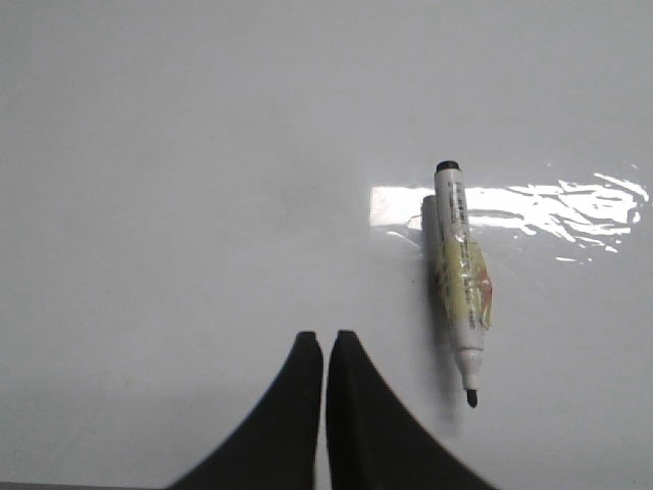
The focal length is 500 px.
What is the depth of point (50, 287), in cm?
27.8
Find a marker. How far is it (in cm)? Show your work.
Position in the image: (465, 288)
Endpoints: (437, 165), (481, 361)
Size in the image = sqrt((481 - 437)^2 + (361 - 165)^2) = 201 px
Real size ≈ 11.1 cm
Depth = focal length * real size / size in the image = 500 * 11.1 / 201 = 27.6 cm
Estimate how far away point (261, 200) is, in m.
0.303
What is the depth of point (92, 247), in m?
0.288
